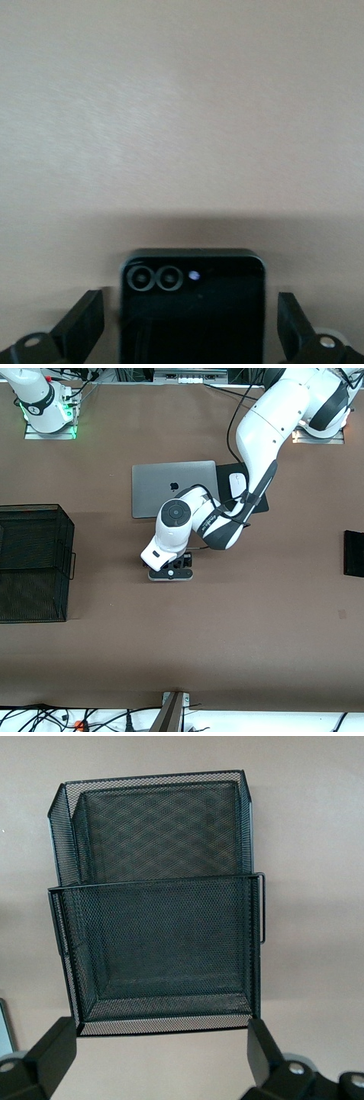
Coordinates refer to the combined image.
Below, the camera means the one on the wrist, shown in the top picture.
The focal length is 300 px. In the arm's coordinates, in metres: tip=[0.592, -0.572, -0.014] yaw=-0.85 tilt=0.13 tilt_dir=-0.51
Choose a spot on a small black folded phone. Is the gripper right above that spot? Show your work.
Small black folded phone: at (192, 313)
Spot straight below the gripper: (191, 298)
Gap right in the image ~ -0.001 m
Gap up in the image ~ 0.005 m (as if seen from straight overhead; perspective puts the point's pixel below the landing spot)
Image right, in the arm's axes = (cos(yaw), sin(yaw)) = (cos(-0.85), sin(-0.85)) = (0.660, -0.751)
Image up, in the arm's axes = (-sin(yaw), cos(yaw)) = (0.751, 0.660)
Move = gap right * image right + gap up * image up = -0.001 * (0.660, -0.751) + 0.005 * (0.751, 0.660) = (0.003, 0.004) m
Goal = tip + move = (0.592, -0.572) + (0.003, 0.004) = (0.595, -0.568) m
Length of the move = sqrt(0.003**2 + 0.004**2) = 0.005 m
Lined up (within 0.02 m)? 0.005 < 0.02, so yes
